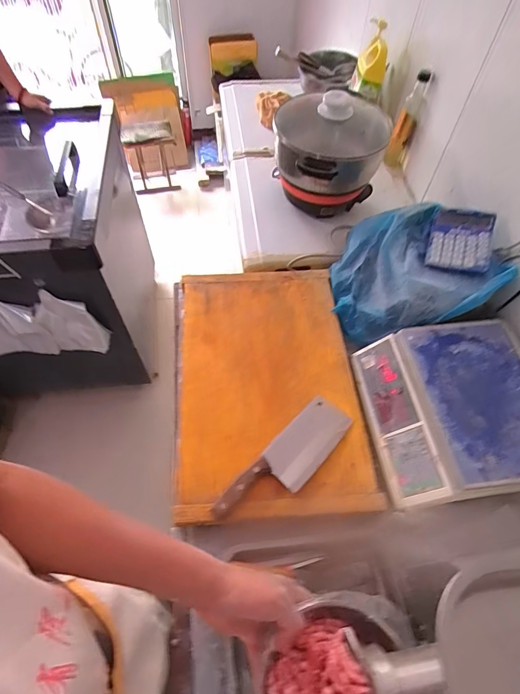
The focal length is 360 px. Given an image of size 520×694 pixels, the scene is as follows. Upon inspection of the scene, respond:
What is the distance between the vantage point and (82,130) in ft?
4.704

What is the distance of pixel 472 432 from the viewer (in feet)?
2.036

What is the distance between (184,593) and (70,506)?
0.154 metres

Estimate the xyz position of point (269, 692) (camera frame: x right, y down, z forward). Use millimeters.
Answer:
(10, 363, 341)

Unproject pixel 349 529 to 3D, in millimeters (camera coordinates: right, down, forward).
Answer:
(159, 327, 615)

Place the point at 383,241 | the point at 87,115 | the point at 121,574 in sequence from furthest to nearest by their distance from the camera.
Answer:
1. the point at 87,115
2. the point at 383,241
3. the point at 121,574

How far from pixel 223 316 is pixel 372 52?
38.73 inches

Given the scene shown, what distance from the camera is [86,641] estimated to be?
0.952 ft

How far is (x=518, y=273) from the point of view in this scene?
768mm

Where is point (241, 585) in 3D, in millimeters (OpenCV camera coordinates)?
(-20, 256, 358)

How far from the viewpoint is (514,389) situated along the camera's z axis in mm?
675

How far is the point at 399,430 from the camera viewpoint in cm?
67.8

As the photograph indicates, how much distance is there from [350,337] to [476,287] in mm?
261

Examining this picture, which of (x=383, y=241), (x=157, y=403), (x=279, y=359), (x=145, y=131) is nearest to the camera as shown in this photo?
(x=279, y=359)

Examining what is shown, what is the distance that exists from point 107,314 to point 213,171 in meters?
1.778

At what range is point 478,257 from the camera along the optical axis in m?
0.779

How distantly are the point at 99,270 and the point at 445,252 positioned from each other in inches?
35.02

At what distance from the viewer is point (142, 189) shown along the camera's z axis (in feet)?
8.429

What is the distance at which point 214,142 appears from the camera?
8.589 feet

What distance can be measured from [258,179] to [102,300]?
61.5 cm

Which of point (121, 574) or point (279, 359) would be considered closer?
point (121, 574)

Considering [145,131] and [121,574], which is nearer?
[121,574]

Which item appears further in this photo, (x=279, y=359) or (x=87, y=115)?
(x=87, y=115)
